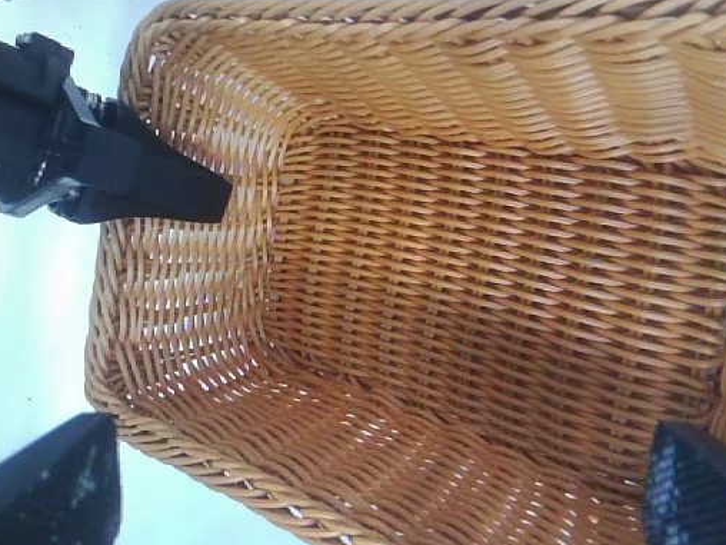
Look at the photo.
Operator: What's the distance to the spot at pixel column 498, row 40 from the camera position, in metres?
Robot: 0.219 metres.
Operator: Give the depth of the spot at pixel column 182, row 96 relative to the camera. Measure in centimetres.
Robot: 32.2 centimetres.
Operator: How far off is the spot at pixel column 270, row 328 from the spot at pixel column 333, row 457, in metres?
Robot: 0.101 metres.
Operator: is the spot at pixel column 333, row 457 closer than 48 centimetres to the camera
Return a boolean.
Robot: True
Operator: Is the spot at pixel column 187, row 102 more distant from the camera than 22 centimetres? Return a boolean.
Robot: True
